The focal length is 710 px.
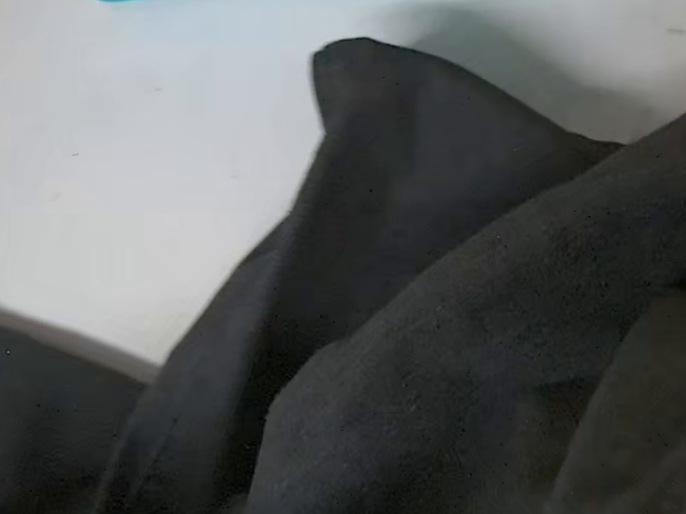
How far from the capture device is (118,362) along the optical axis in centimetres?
37.3

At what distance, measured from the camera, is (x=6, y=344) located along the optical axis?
38.9 cm

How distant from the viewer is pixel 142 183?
38.8 centimetres

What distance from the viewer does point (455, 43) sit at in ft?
1.130

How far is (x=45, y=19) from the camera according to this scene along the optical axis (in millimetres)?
426

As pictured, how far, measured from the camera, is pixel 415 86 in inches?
11.13

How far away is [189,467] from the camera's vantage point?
1.081 feet

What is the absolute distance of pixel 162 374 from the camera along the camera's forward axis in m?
0.338

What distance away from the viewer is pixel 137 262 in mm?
381
